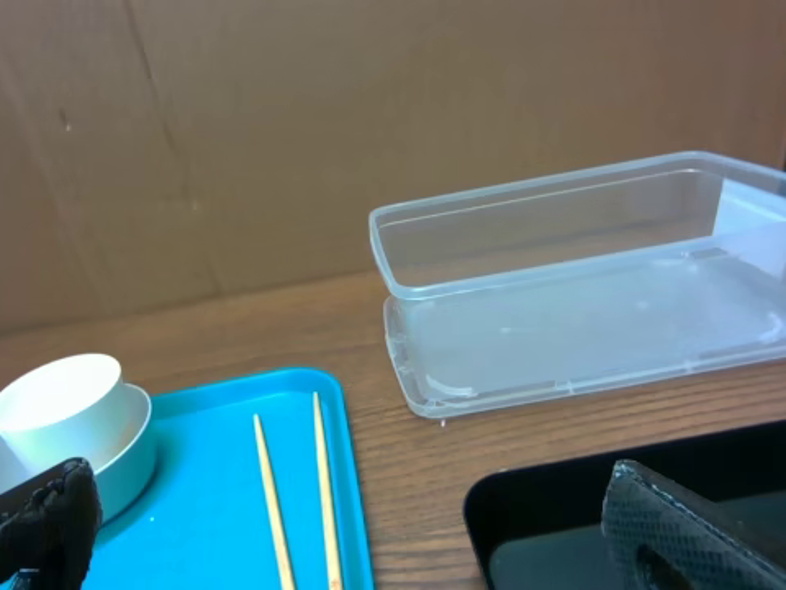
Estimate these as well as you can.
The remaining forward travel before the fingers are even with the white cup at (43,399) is 21 centimetres.
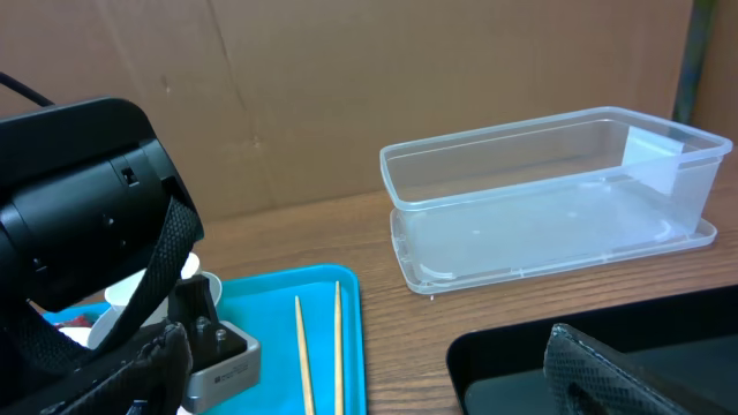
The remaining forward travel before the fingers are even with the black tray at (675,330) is 14 centimetres.
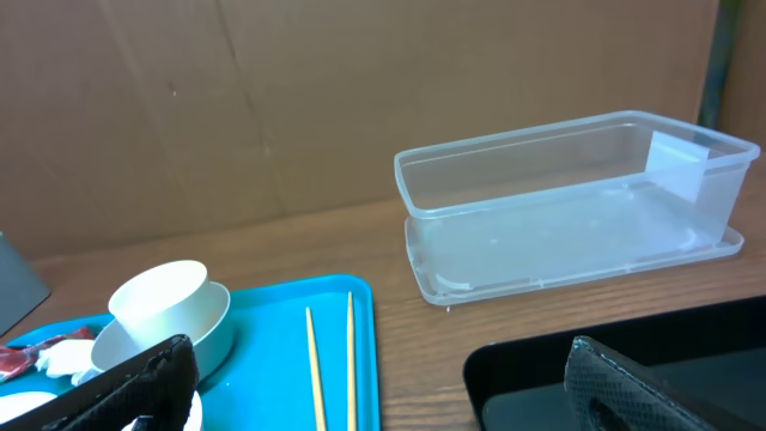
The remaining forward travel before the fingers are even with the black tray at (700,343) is 14 centimetres.
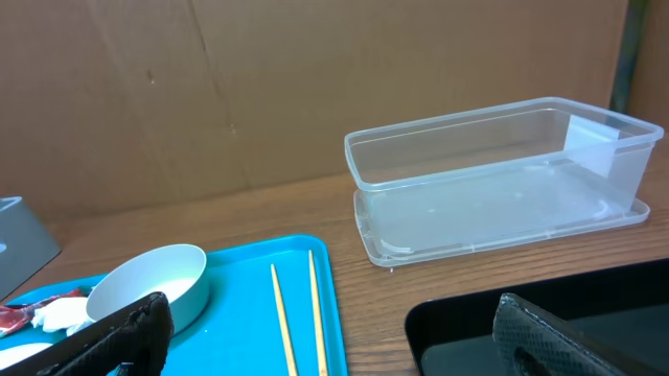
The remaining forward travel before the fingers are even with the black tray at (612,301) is 14 centimetres.
